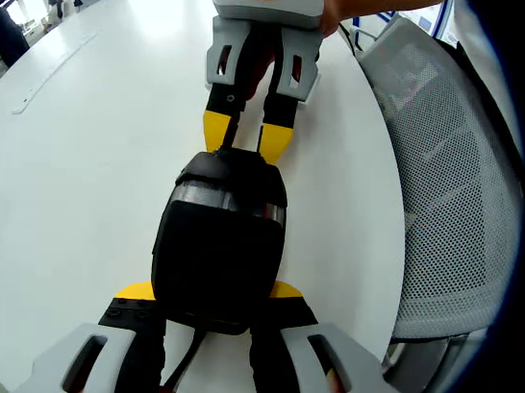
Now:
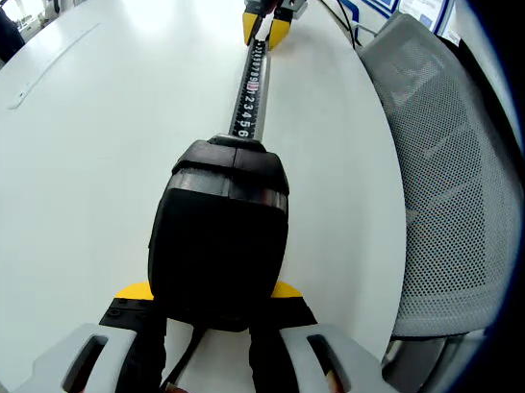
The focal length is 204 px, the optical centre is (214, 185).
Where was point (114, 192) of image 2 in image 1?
[118, 197]
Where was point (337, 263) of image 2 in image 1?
[336, 266]
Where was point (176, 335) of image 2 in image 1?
[177, 338]
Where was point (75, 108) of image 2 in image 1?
[79, 114]
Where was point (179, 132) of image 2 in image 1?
[181, 139]
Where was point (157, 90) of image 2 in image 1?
[159, 98]
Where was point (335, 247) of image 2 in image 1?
[334, 250]
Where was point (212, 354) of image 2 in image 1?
[212, 356]
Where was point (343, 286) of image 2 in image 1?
[343, 289]
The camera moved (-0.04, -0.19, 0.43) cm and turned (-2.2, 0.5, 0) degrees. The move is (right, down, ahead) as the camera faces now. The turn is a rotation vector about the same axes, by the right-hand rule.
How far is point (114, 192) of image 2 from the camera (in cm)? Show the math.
Match in image 1: (118, 197)
Lens distortion: too large to triangulate
Estimated depth ≈ 15.5 cm
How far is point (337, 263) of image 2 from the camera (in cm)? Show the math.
Match in image 1: (336, 266)
Lens distortion: too large to triangulate
Estimated depth ≈ 13.1 cm
